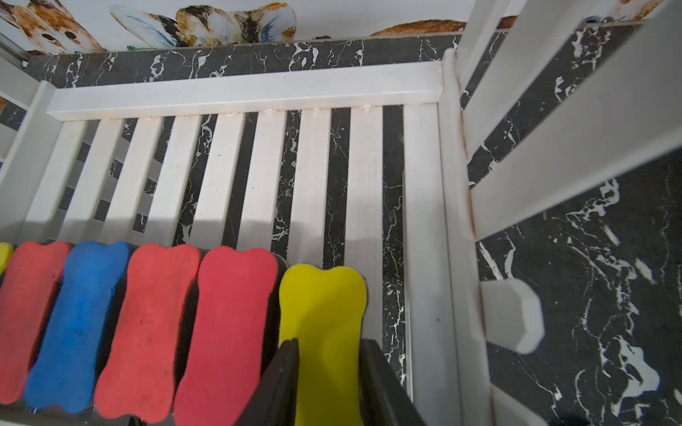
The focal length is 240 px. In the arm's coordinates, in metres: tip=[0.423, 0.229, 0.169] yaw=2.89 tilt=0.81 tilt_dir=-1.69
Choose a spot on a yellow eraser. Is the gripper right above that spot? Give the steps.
Yellow eraser: pixel (323, 302)
Spot straight below the gripper: (332, 352)
Offset right in the image ≈ -0.004 m
Offset up in the image ≈ 0.018 m
Image right, in the arm's axes = (cos(yaw), sin(yaw)) = (cos(2.89), sin(2.89)) = (-0.969, 0.249)
Image up, in the arm's axes = (-sin(yaw), cos(yaw)) = (-0.249, -0.969)
Move = offset right × image right + offset up × image up = -0.004 × (-0.969, 0.249) + 0.018 × (-0.249, -0.969) = (-0.001, -0.018) m
New position = tip + move = (0.423, 0.229) + (-0.001, -0.018) = (0.422, 0.211) m
Distance to move = √((-0.001)² + (-0.018)²) = 0.018 m
Lined up (within 0.02 m)? 0.018 < 0.02, so yes
